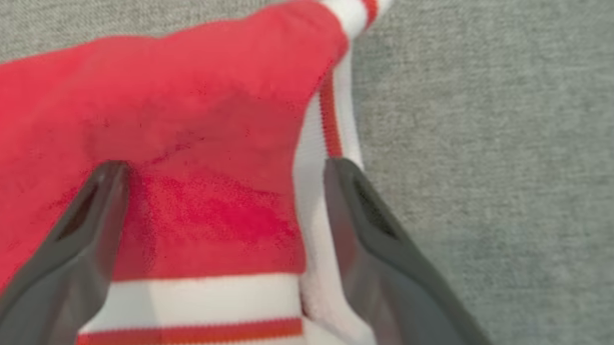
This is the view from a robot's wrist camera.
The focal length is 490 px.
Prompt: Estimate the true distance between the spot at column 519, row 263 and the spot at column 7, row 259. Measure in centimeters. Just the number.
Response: 11.3

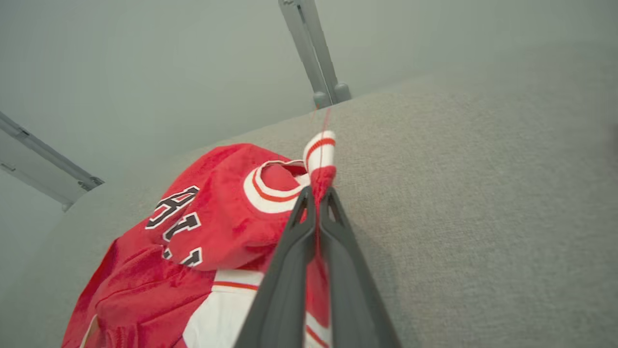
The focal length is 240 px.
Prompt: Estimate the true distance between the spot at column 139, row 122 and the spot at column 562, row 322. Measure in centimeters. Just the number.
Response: 97.7

